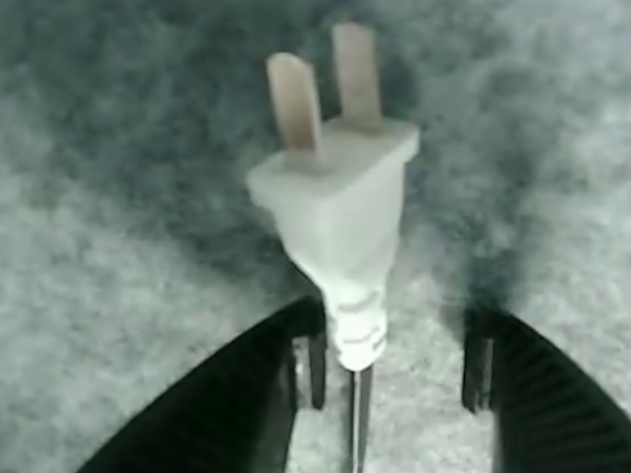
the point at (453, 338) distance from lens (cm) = 11.8
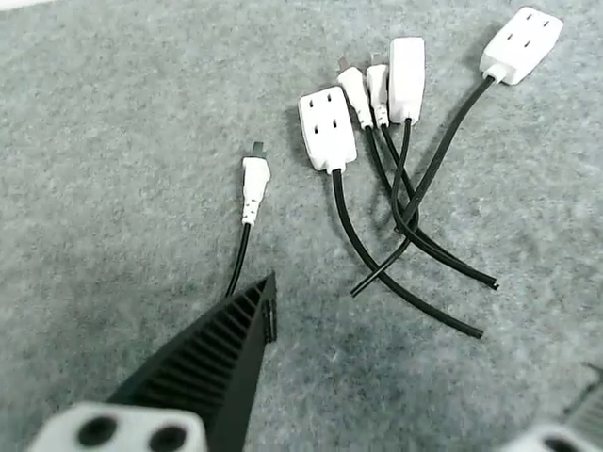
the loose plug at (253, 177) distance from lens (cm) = 25.0
